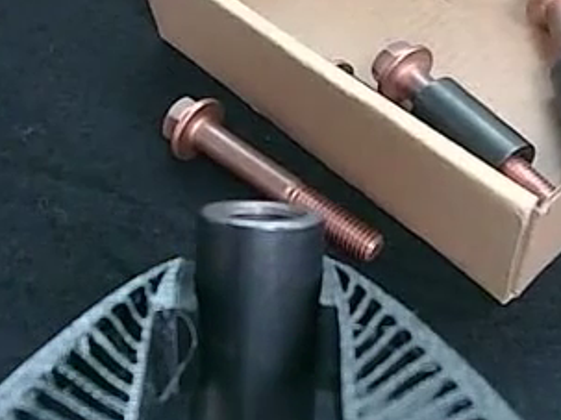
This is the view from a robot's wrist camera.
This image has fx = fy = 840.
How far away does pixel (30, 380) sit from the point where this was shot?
10.4 cm
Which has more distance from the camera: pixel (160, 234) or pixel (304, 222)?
pixel (160, 234)
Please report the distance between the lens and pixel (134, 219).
26.5 cm
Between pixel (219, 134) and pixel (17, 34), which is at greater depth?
pixel (17, 34)
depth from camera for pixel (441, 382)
10.6 cm
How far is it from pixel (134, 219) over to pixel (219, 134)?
3.8 cm
